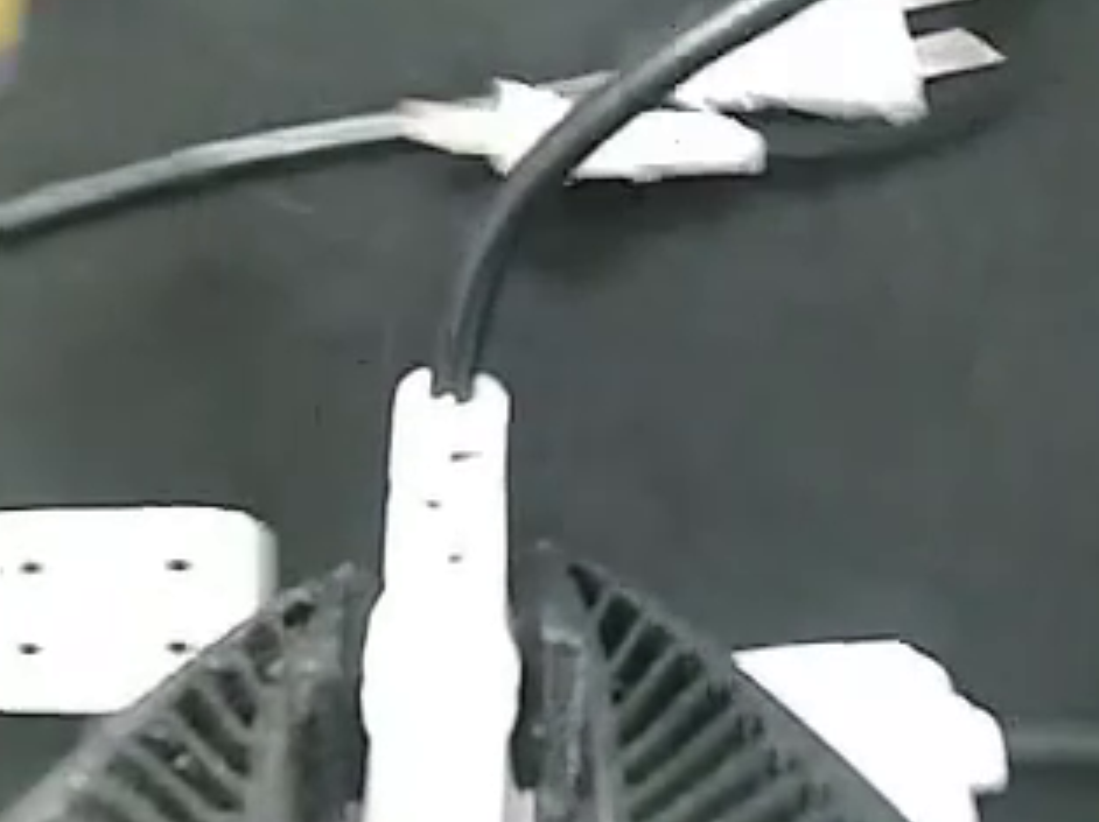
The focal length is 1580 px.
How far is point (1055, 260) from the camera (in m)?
0.263
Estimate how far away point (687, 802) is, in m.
0.101
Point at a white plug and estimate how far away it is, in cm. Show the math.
Pixel: (47, 610)
Opposite edges: (64, 508), (64, 711)
Span in the image = 711 − 508 = 203 px
Real span ≈ 3.0 cm
Distance = focal length × real span ÷ span in the image = 1580 × 3.0 ÷ 203 = 23.3 cm
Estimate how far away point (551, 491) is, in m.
0.254
